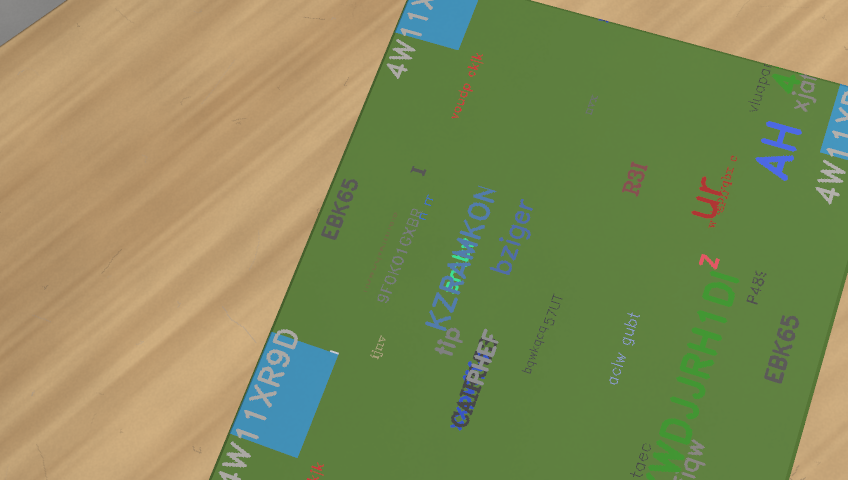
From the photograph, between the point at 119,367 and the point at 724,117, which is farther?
the point at 119,367

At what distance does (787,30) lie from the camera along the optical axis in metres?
0.38

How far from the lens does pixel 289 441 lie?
26.0cm

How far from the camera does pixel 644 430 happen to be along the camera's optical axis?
0.25 metres

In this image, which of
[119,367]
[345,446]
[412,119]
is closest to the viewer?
[345,446]

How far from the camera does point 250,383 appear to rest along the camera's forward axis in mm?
265

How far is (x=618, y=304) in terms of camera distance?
0.26 m

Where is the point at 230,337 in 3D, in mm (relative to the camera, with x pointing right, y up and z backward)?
(-56, -28, -372)

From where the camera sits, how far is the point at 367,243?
0.894 ft

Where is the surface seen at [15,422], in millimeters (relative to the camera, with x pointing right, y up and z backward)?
(-119, -53, -371)

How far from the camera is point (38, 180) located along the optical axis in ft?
1.30

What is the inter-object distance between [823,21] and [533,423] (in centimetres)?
19.1

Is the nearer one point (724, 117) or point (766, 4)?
point (724, 117)

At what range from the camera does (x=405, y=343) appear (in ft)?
0.87

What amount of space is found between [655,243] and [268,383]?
3.37 inches

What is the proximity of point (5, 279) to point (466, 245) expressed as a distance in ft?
0.59

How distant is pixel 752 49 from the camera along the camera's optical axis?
1.256ft

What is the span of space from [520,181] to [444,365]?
0.04 m

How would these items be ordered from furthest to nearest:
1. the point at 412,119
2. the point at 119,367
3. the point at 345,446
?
the point at 119,367
the point at 412,119
the point at 345,446

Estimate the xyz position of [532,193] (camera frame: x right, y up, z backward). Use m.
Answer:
(0.023, 0.010, -0.272)

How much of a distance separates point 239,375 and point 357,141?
113 millimetres

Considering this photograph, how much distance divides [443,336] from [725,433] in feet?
0.20
